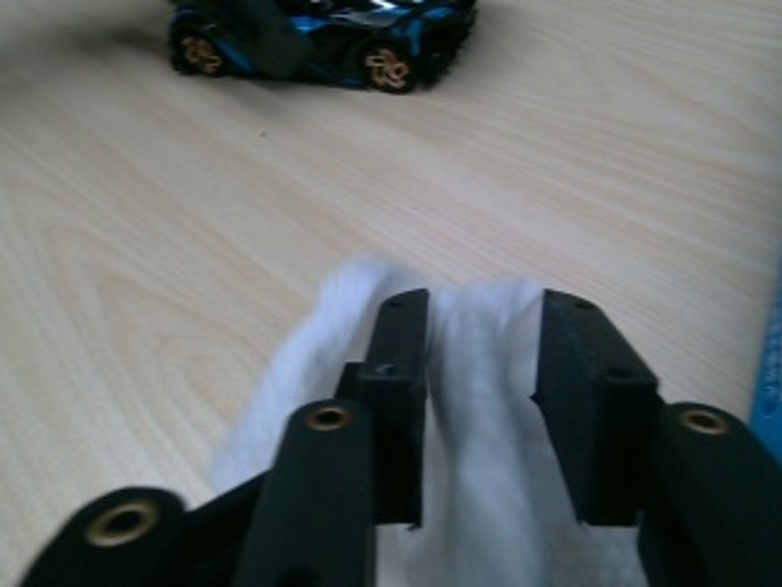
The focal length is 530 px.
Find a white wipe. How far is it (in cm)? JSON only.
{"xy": [499, 536], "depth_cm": 9.4}
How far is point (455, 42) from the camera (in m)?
0.214
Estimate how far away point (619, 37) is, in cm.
21.3
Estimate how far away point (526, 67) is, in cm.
21.0
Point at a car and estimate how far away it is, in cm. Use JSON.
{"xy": [380, 45], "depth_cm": 19.9}
